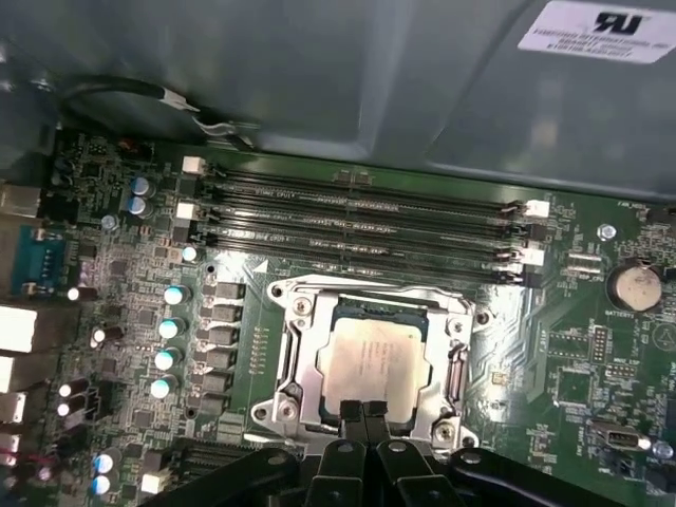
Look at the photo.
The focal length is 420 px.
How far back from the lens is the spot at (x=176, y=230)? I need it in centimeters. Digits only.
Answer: 17.6
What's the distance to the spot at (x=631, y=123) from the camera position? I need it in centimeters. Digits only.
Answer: 12.0
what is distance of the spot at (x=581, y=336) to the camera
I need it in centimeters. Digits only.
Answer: 18.9
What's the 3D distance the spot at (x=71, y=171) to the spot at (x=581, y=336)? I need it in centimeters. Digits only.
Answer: 24.8
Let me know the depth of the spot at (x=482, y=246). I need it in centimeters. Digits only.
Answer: 18.9
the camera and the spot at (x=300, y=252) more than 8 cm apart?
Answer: Yes
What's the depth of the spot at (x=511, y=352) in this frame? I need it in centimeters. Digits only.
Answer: 18.9
